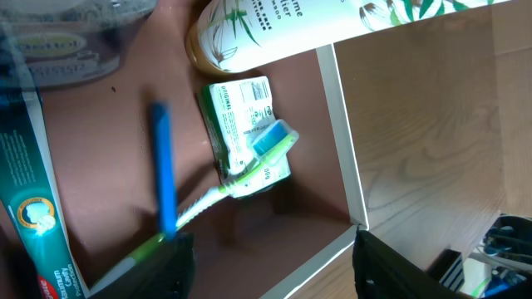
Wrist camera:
Question: how far in front of the tool tip is the teal toothpaste tube at (28, 187), along the approach
Use a full sentence.
Answer: To be level with the teal toothpaste tube at (28, 187), the gripper must still advance 0.042 metres.

Question: Project the fingertip-to-Pantene bottle at (248, 32) vector onto the approach axis: how long is it? Use a full sentence.
Answer: In the gripper's forward direction, the gap from the tips to the Pantene bottle at (248, 32) measures 0.085 metres.

Question: In the picture from the camera on the wrist, what's the up/down difference between the Pantene bottle at (248, 32) and the gripper's direction line? Use a full sentence.
Answer: For the arm to point straight at the Pantene bottle at (248, 32), its up/down shift in the gripper's own frame is 0.065 metres up.

Question: hmm, the teal toothpaste tube at (28, 187)... left of my hand or right? Use a full sentence.
Answer: The teal toothpaste tube at (28, 187) lies to the gripper's left.

Question: how far is the Pantene bottle at (248, 32) off the gripper centerline, left or right? Use a full sentence.
Answer: The TCP must translate sideways to align with the Pantene bottle at (248, 32), by 0.010 metres to the left.

